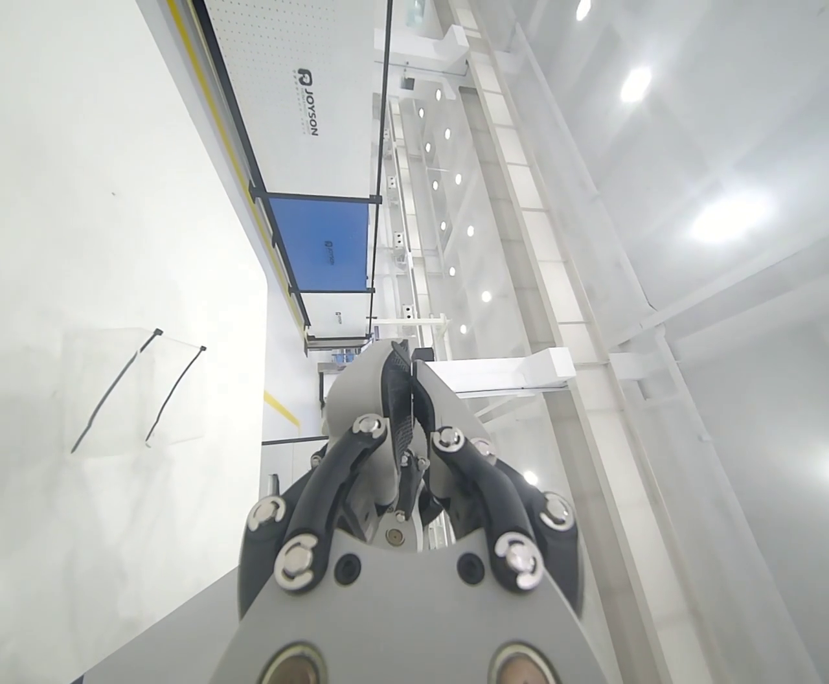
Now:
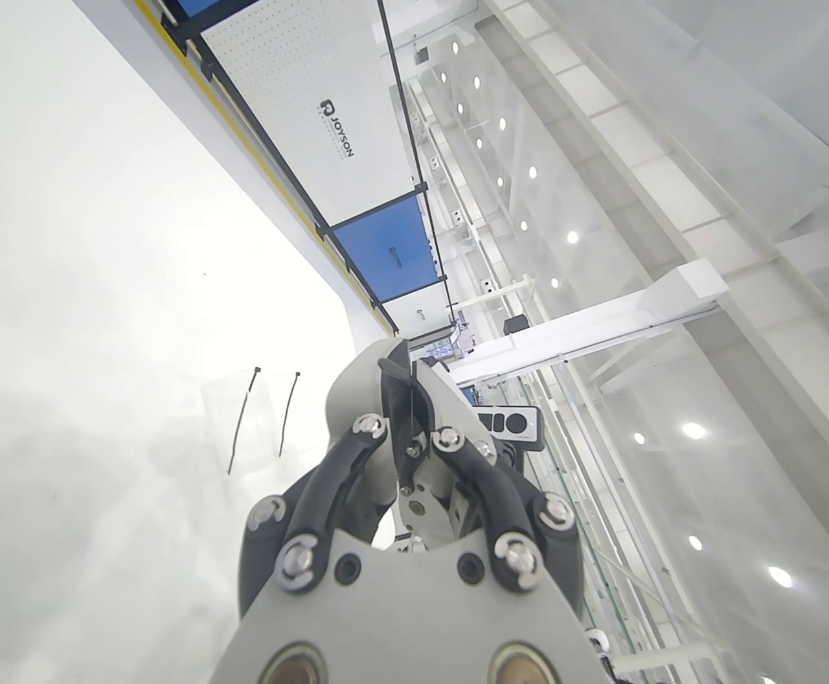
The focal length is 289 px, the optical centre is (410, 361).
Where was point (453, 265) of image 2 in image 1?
[382, 281]
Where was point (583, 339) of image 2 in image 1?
[471, 384]
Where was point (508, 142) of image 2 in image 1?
[458, 196]
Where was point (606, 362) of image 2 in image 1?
[484, 408]
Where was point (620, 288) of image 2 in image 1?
[508, 350]
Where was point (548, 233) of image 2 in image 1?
[469, 286]
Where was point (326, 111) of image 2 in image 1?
[302, 80]
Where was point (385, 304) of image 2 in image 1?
[303, 294]
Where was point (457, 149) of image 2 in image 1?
[415, 180]
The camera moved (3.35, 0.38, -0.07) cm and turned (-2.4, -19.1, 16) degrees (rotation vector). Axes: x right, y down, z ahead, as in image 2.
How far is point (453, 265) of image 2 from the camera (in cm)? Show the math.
In image 1: (382, 281)
Lens distortion: small
Without the rotation = (382, 281) rotated by (2.4, 19.1, -16) degrees = (455, 264)
Disparity in x = 455 - 453 = 2 px, too small to triangulate
Depth ≈ 512.2 cm
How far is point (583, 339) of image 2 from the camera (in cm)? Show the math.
In image 1: (471, 384)
Lens distortion: small
Without the rotation = (471, 384) rotated by (2.4, 19.1, -16) degrees = (585, 339)
Disparity in x = 585 - 583 = 2 px, too small to triangulate
Depth ≈ 301.5 cm
